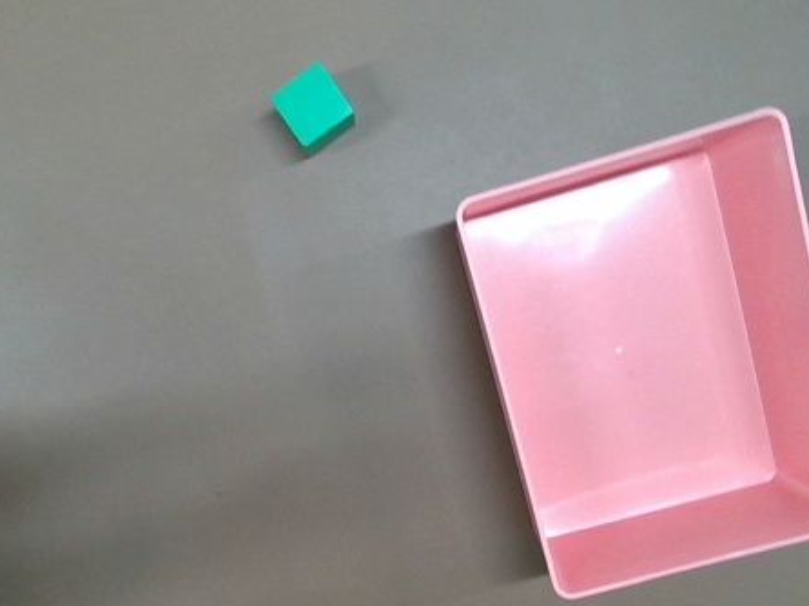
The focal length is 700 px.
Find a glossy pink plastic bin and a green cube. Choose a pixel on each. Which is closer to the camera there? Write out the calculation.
Glossy pink plastic bin: pixel (646, 285), depth ~ 60.8 cm
Green cube: pixel (311, 104), depth ~ 55.3 cm
Compare the depths: 55.3 < 60.8
Closer: green cube
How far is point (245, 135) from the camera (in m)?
0.606
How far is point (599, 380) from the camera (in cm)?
62.3
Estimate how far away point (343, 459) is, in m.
0.647
